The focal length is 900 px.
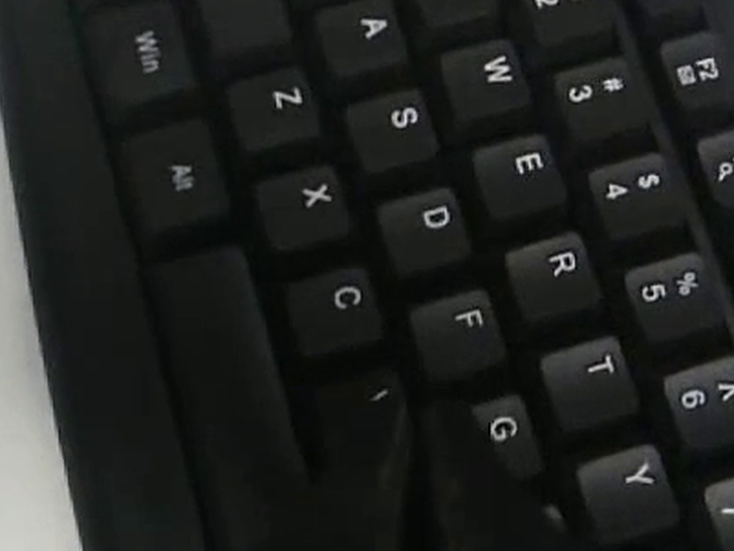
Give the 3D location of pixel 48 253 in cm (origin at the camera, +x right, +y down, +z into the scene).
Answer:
(-5.5, -0.4, 16.0)

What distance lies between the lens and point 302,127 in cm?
15.9

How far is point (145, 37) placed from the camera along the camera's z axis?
163mm

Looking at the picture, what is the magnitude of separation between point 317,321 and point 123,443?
0.123 ft

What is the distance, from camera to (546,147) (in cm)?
15.9

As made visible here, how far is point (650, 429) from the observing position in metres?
0.152

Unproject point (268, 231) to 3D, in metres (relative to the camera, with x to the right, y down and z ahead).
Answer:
(-0.017, -0.008, 0.155)

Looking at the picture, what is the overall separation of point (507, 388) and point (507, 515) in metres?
0.068

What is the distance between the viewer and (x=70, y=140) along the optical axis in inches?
6.38

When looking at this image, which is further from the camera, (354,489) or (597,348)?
(597,348)

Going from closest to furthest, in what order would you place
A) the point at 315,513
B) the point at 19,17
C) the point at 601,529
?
the point at 315,513 → the point at 601,529 → the point at 19,17

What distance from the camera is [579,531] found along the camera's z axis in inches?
5.80

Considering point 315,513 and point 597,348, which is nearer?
point 315,513

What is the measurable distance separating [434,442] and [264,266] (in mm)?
63

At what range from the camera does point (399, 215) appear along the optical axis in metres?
0.156

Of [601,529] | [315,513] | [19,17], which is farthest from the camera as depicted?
[19,17]

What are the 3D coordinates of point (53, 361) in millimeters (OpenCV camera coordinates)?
(-53, 15, 158)

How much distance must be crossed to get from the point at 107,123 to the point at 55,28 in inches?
0.82

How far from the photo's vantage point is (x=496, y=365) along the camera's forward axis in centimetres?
15.2

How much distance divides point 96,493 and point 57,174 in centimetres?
5.5

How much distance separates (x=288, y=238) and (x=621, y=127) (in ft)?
0.207

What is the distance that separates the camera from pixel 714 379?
151mm
